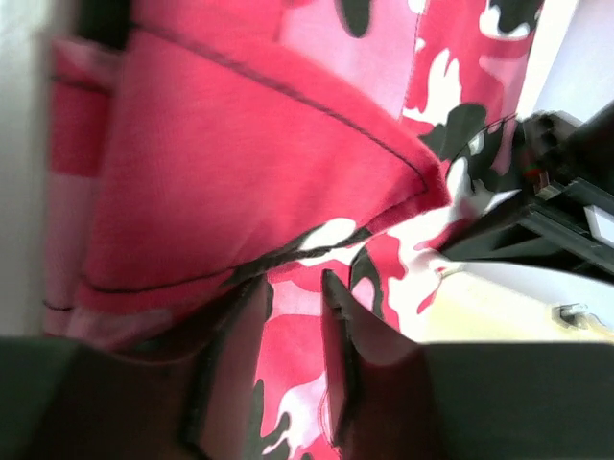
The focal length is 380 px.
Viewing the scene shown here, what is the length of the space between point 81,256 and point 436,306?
1.341 ft

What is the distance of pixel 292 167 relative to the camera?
106mm

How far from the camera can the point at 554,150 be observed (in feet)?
0.735

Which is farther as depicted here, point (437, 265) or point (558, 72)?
point (558, 72)

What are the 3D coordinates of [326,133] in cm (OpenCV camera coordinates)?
(0.6, -2.9, 10.8)

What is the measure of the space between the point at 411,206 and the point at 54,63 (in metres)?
0.119

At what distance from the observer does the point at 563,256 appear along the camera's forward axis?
0.239 m

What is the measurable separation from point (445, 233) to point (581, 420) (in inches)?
9.64

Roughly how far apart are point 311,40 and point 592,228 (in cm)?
20.5

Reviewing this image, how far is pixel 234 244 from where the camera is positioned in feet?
0.343

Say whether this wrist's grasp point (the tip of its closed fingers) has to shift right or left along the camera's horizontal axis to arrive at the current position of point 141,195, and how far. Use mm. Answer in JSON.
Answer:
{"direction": "left", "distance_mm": 29}

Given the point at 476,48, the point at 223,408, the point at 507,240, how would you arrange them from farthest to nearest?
the point at 507,240
the point at 476,48
the point at 223,408

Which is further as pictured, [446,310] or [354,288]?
[446,310]

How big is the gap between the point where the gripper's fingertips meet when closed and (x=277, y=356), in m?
0.040

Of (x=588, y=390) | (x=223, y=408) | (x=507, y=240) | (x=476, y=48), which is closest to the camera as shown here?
(x=588, y=390)

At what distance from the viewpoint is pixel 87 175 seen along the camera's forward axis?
0.077 m

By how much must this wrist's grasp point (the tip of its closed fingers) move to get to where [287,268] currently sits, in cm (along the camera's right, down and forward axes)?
(-0.2, -0.3, 0.4)

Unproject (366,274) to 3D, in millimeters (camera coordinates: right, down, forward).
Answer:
(33, 22, 211)

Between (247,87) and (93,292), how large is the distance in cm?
5.9

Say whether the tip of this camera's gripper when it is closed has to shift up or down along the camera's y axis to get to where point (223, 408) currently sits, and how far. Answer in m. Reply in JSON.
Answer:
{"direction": "down", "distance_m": 0.019}

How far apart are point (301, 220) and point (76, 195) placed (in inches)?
2.49

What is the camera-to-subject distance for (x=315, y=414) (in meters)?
0.203

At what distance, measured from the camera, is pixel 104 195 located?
7.7cm

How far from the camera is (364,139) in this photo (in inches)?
4.62

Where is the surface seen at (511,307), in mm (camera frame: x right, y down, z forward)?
(230, 80, 418)

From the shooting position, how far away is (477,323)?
0.406m
